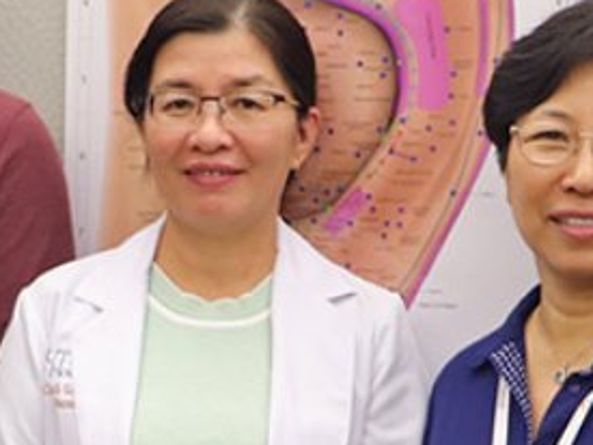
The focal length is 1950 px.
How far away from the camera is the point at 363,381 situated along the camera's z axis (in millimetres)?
2147

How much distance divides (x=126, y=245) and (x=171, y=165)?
15cm

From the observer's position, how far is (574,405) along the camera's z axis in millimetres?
2051

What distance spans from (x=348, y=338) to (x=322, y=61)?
0.47 metres

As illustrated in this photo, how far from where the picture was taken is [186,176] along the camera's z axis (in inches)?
85.3

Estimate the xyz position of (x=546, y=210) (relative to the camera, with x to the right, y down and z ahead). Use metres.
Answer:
(0.26, -0.01, 2.08)

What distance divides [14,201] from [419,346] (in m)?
0.52

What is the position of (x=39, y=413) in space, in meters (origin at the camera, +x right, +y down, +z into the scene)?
(-0.29, 0.21, 2.15)

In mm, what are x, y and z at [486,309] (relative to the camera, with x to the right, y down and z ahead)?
(228, 107, 2420)

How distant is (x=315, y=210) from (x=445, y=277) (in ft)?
0.61

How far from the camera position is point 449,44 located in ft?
8.05

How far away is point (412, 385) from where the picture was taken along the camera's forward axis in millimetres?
2193

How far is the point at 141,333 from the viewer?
2.16m

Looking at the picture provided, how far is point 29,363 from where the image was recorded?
217cm

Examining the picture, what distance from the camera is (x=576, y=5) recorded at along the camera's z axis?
86.7 inches

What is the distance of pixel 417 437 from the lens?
215 cm
